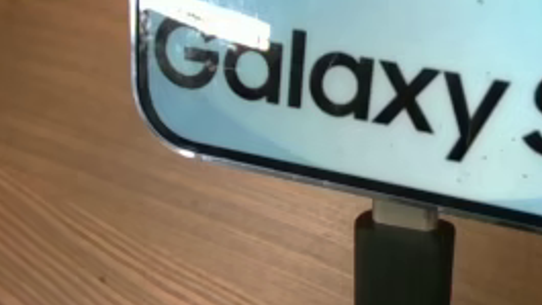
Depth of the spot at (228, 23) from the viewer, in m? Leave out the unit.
0.075

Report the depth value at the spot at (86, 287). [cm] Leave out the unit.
48.4

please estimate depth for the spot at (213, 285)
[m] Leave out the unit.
0.436

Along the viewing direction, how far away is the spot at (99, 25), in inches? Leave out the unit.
21.9

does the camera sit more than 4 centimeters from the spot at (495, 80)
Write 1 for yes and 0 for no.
1

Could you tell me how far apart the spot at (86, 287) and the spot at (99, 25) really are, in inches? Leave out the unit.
8.1

